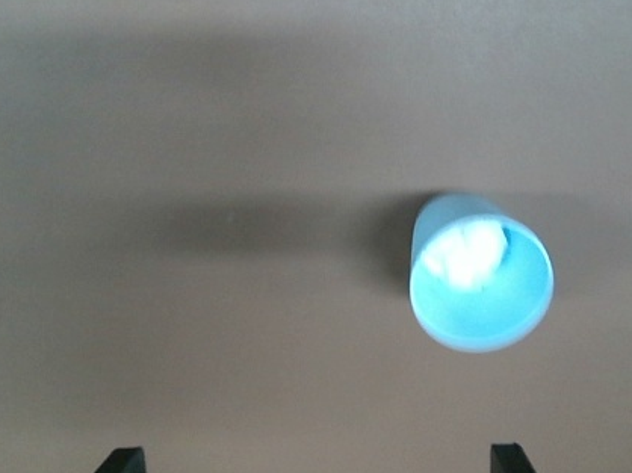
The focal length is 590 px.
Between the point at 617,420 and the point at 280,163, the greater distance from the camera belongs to the point at 617,420.
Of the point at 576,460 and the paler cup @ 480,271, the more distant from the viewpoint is the point at 576,460.
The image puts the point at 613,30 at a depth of 325 millimetres.
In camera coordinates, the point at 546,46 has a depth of 331 millimetres.
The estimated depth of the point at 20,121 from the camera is 367 millimetres.
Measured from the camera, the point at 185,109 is 358 millimetres away.
